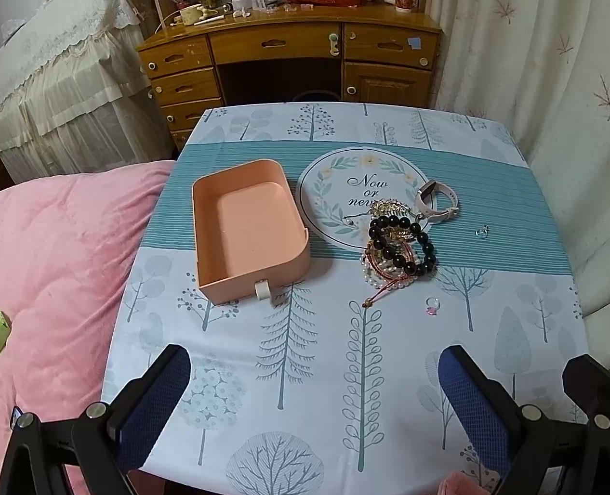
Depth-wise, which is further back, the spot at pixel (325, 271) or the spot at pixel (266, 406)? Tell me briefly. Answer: The spot at pixel (325, 271) is farther.
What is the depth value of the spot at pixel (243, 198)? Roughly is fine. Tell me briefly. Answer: I'd say 43cm.
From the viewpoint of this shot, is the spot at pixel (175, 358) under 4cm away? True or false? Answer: False.
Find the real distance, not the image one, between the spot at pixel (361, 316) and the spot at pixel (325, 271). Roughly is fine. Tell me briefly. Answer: I'd say 7cm.
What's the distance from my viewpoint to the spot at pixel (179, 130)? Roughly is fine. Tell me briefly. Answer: Approximately 129cm.
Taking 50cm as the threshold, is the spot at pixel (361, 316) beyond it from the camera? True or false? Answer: False.
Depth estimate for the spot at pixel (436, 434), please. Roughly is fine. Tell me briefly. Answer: Looks like 24cm.
